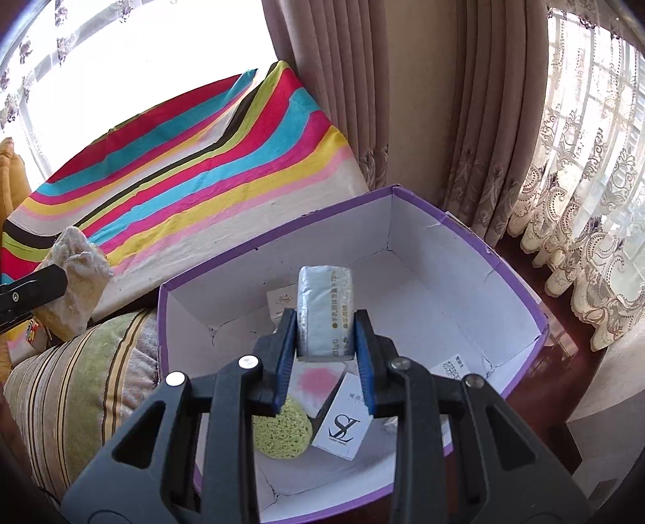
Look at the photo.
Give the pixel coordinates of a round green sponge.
x=283, y=434

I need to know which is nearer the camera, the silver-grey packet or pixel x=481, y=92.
Looks like the silver-grey packet.

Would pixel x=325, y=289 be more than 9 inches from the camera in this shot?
No.

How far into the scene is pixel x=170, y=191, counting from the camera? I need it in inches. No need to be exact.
It's roughly 14 inches from the lens.

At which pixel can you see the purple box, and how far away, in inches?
x=464, y=226, 9 inches

